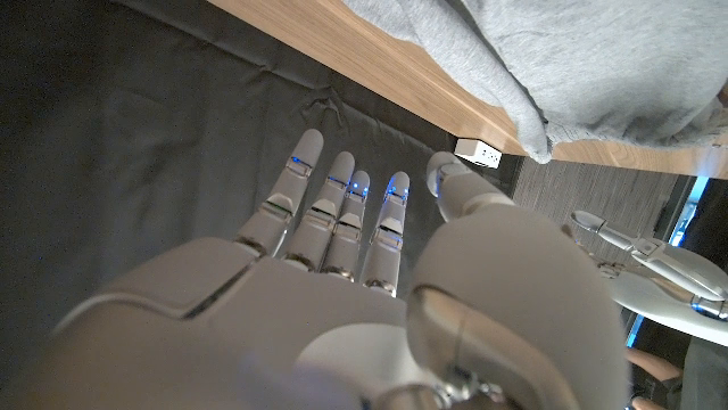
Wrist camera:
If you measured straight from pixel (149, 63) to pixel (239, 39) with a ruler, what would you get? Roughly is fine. 13 cm
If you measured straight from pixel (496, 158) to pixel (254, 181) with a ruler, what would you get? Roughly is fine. 69 cm
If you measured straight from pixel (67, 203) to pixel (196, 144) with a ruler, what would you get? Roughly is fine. 17 cm
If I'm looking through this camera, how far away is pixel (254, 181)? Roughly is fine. 45 cm
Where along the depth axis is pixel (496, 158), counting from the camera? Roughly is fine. 77 cm
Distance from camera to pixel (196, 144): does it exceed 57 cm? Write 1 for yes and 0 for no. 0
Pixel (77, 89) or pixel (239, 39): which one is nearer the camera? pixel (77, 89)
